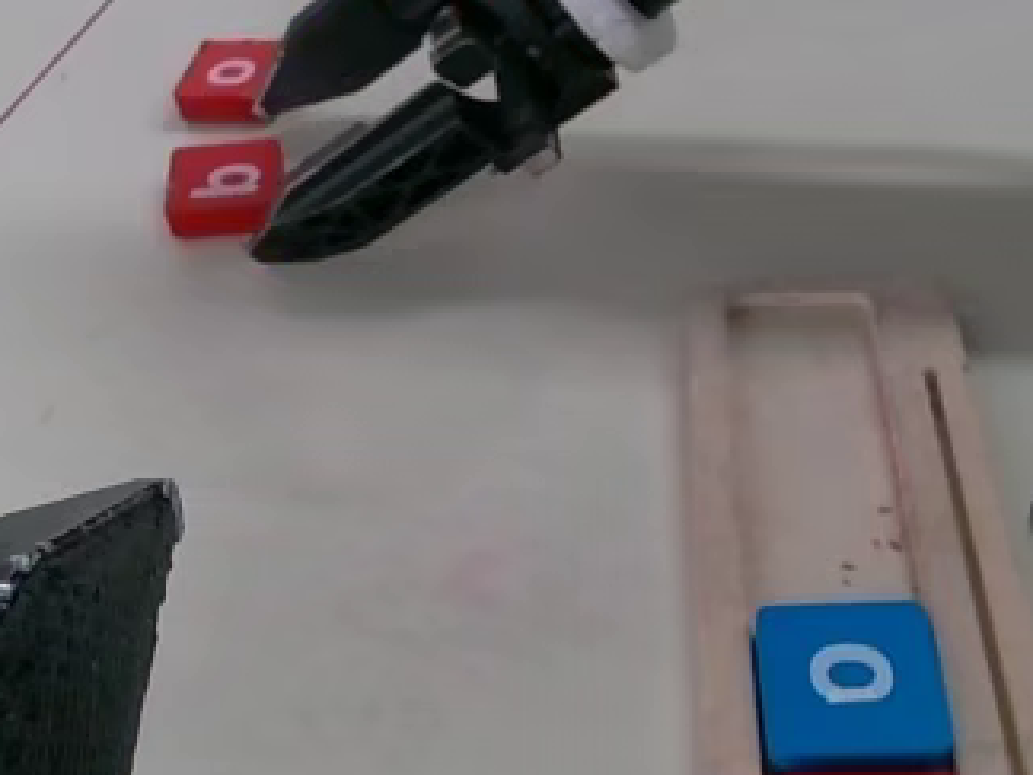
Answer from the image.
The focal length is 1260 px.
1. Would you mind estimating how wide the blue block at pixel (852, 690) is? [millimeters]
30 mm, roughly.
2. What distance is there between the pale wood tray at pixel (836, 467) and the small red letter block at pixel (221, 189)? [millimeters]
Close to 168 mm.
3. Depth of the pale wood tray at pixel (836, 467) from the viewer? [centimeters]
The pale wood tray at pixel (836, 467) sits about 25.1 cm away.
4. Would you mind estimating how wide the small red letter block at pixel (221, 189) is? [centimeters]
It measures about 2.9 cm.
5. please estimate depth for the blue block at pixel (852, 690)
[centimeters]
21.2 cm from the camera.
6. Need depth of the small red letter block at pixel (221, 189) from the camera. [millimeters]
The small red letter block at pixel (221, 189) sits about 318 mm away.
